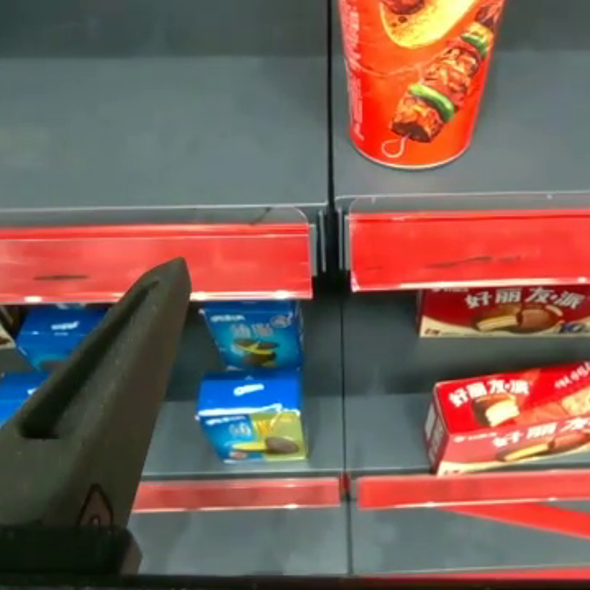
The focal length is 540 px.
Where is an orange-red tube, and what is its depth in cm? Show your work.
Pixel: (410, 82)
Endpoints: (349, 84), (484, 84)
Span in the image = 484 − 349 = 135 px
True span ≈ 6.7 cm
Distance = focal length × true span / span in the image = 540 × 6.7 / 135 = 26.8 cm
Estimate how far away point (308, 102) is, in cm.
31.7
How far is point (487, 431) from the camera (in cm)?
52.6
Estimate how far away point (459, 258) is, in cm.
28.7
